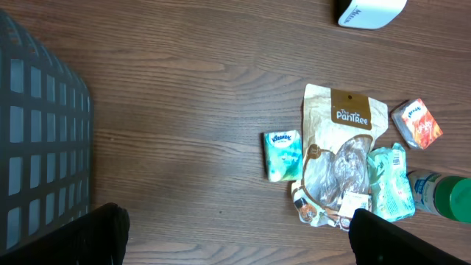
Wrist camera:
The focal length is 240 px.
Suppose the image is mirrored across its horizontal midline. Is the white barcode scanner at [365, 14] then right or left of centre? Right.
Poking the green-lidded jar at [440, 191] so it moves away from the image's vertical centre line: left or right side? Left.
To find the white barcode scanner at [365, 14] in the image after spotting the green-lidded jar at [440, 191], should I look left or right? Left.
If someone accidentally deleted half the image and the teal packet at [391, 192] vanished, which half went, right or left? Right.
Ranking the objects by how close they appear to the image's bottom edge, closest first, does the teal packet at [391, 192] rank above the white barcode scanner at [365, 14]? Yes.
